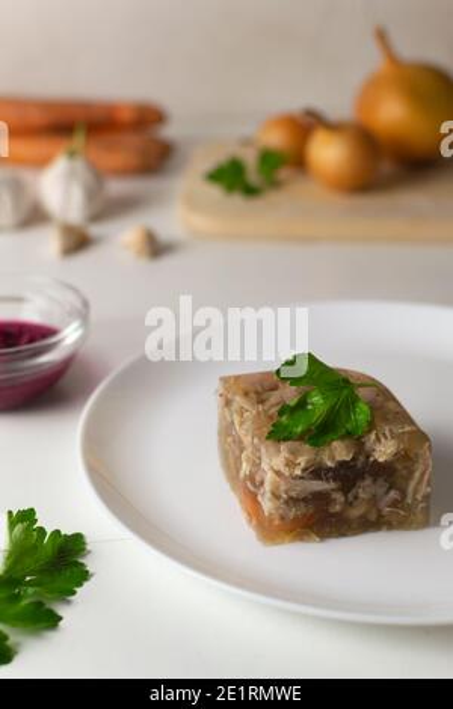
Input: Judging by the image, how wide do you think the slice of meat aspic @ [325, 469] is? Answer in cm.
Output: About 7.1 centimeters.
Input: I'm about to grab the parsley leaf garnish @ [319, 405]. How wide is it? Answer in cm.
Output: 4.4 centimeters wide.
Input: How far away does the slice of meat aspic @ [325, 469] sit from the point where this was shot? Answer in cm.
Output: That's 79.4 centimeters.
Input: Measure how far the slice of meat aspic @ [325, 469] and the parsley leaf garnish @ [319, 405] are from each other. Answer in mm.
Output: Around 27 millimeters, point to point.
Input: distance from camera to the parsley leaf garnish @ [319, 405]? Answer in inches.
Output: I'd say 31.1 inches.
